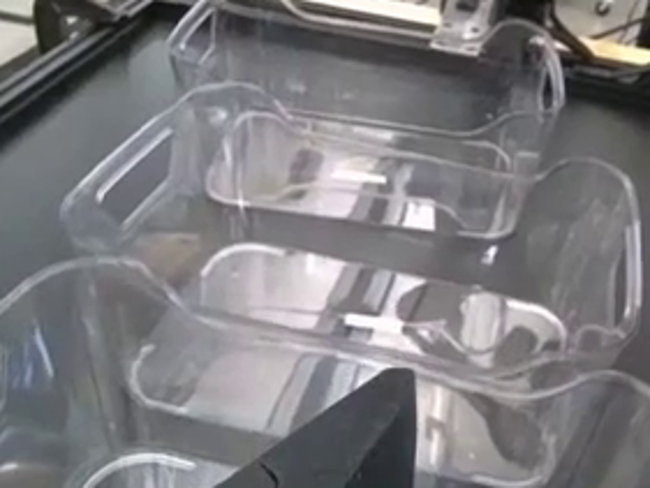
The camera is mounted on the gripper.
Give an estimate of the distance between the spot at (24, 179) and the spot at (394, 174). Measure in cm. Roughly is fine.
26
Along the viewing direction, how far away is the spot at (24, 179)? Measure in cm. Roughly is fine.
57
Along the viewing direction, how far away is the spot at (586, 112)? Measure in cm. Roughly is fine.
71
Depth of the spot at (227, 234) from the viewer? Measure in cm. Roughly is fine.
50
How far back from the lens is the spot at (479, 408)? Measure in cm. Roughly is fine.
38
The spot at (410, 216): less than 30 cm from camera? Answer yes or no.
no
